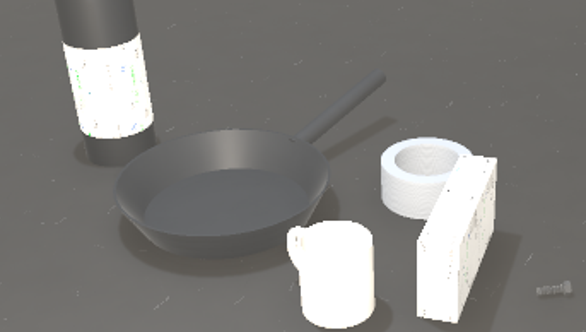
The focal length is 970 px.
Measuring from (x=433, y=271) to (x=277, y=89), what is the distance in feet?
1.877

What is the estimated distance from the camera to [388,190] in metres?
1.103

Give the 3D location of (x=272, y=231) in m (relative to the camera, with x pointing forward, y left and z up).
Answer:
(1.030, 0.021, -0.069)

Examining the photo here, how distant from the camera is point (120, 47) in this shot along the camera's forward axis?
1.177m

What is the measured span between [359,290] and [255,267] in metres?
0.153

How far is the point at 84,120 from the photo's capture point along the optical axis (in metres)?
1.227

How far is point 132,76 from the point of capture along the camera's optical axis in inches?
47.31

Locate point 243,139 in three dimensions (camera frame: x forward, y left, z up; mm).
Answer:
(1212, 60, 32)

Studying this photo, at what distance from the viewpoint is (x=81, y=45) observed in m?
1.169

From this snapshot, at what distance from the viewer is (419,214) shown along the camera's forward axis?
42.82 inches

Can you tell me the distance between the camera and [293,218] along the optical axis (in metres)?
1.033

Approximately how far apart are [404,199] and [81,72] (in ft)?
1.343

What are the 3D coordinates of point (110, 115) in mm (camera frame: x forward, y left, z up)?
(1210, 216, 59)

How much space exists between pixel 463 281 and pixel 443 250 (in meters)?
0.058

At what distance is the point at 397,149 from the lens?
1.136 metres

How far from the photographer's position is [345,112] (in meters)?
1.229
